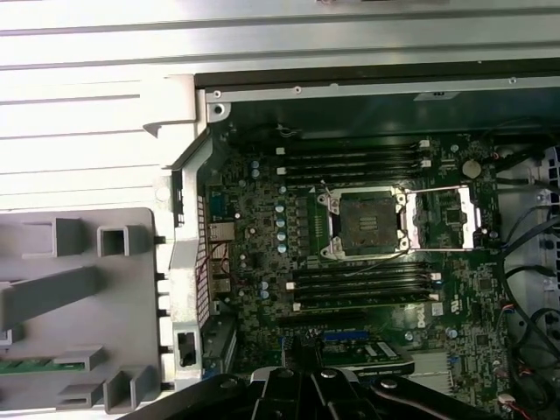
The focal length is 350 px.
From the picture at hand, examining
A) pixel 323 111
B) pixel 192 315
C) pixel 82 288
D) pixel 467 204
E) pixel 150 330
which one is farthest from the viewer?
pixel 150 330

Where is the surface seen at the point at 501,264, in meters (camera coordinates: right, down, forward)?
(0.229, 0.051, 0.353)

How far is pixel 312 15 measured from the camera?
0.384 m

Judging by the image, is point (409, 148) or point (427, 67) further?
point (409, 148)

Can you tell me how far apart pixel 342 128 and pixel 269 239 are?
0.433 feet

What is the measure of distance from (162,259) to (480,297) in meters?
0.344

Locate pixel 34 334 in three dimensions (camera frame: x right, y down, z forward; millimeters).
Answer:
(-262, 128, 367)

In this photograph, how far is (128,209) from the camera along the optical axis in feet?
1.228

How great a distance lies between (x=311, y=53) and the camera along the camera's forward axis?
15.07 inches

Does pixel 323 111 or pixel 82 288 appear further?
pixel 82 288

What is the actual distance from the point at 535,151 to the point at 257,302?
13.53 inches

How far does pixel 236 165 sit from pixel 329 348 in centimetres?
20.3

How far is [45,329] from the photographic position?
0.367 m

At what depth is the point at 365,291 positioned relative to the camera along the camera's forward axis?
1.178 feet

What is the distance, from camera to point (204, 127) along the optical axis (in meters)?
0.214

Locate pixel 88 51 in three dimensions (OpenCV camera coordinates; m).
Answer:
(-0.212, -0.182, 0.382)

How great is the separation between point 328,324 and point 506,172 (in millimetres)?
261

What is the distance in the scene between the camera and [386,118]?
29.4 centimetres

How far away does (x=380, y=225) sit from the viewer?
1.184ft

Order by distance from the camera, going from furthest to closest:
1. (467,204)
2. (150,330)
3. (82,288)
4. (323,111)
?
(150,330) > (82,288) > (467,204) > (323,111)

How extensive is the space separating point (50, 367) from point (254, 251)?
236 millimetres

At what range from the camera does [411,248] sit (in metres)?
0.355

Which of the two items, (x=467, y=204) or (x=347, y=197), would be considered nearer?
(x=467, y=204)
